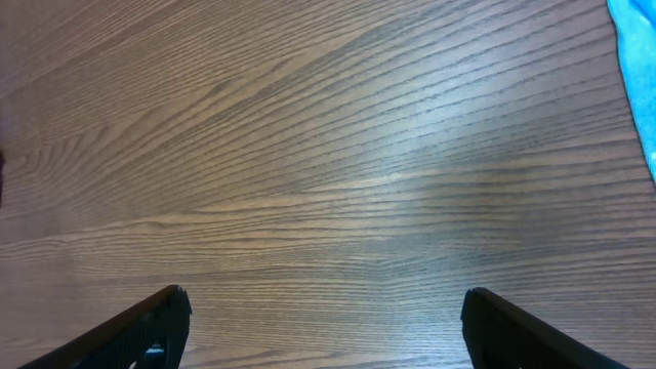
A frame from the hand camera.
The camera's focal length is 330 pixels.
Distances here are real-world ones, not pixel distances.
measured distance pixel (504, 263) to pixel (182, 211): 13 inches
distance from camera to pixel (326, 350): 13 inches
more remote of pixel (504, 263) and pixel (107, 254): Pixel (107, 254)
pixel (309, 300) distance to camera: 13 inches
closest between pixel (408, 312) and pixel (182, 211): Pixel (408, 312)
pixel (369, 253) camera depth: 12 inches
